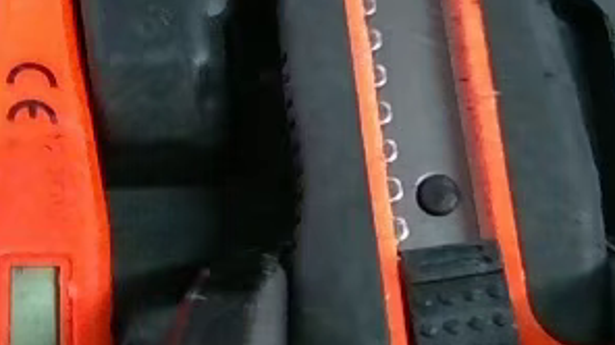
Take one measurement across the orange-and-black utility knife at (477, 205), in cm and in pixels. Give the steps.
Actual size ≈ 3.4 cm
Edge pixels: (299, 208), (598, 203)
Size in pixels = √((598 - 299)² + (208 - 203)²) = 299 px
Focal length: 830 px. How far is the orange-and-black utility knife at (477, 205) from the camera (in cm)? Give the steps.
Depth = focal length × actual size / size in pixels = 830 × 3.4 / 299 = 9.4 cm
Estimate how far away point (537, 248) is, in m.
0.10
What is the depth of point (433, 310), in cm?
9.3
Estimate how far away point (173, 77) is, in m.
0.10
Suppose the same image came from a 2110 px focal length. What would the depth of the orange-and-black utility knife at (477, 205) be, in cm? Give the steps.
Depth = focal length × actual size / size in pixels = 2110 × 3.4 / 299 = 24.0 cm
